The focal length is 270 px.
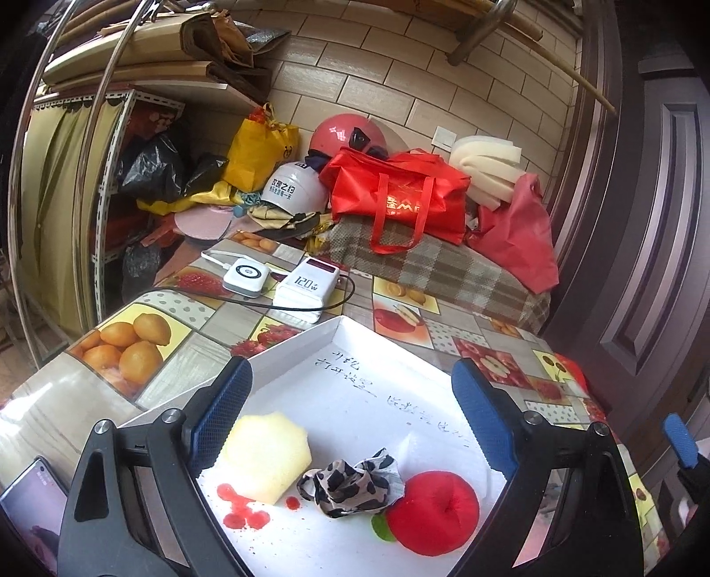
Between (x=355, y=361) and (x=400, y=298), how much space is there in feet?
0.881

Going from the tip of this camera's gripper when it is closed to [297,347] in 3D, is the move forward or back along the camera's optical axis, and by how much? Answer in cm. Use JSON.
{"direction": "forward", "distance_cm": 13.4}

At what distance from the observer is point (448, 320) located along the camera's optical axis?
0.547 m

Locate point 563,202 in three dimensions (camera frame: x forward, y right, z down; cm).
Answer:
(74.3, 77.9, -32.3)

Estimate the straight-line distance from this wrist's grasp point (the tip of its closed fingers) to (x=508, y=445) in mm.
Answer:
84

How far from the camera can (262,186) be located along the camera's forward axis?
0.769 meters

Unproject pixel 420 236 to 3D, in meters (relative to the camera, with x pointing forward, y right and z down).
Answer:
(0.634, 0.164, -0.129)

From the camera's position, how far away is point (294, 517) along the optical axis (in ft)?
0.432

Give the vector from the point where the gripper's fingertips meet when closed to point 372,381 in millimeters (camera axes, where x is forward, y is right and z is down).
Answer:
(165, 23, 68)

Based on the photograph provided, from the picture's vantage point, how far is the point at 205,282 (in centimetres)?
34.3

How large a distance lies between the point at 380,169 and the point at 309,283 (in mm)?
421

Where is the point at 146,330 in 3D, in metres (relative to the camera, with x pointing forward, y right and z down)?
(0.218, -0.207, 0.041)

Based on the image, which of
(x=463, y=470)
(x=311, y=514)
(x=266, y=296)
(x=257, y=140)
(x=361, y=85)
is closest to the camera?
(x=311, y=514)

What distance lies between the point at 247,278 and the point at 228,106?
2.460 ft

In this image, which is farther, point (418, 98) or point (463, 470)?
point (418, 98)

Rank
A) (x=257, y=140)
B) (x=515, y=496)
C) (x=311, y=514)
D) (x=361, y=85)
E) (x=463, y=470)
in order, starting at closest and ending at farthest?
(x=515, y=496)
(x=311, y=514)
(x=463, y=470)
(x=257, y=140)
(x=361, y=85)

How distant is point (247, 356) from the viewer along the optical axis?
0.264 meters

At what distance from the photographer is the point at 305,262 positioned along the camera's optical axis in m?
0.455

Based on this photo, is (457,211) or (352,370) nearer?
(352,370)

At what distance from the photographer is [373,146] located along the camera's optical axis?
72.6 centimetres

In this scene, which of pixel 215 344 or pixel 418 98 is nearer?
pixel 215 344

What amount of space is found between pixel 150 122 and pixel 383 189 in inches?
32.43

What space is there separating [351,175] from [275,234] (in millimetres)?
253

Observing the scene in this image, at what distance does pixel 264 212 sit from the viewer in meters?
0.738

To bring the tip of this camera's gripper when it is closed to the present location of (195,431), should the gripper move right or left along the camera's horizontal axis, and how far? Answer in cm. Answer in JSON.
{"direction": "left", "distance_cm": 4.5}

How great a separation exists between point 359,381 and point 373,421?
5.7 cm

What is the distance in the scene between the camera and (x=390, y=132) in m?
0.781
